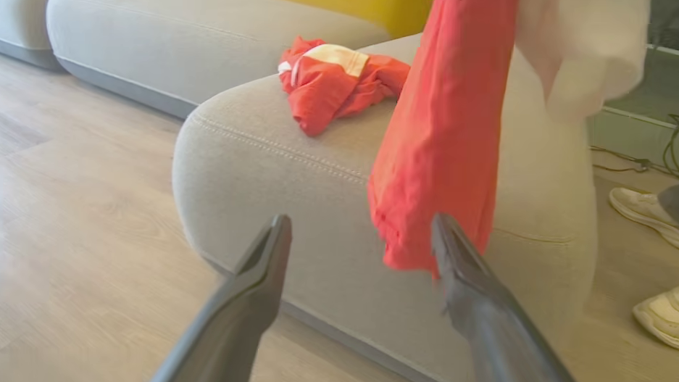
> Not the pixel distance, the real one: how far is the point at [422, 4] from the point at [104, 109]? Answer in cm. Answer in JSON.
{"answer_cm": 114.5}
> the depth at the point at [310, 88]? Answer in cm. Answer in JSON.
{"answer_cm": 40.7}
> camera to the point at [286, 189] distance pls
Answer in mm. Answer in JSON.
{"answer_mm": 429}
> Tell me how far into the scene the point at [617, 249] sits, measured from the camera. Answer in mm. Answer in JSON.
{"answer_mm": 848}
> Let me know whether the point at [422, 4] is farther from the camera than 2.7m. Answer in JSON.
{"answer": false}
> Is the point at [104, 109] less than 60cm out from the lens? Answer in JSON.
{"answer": false}
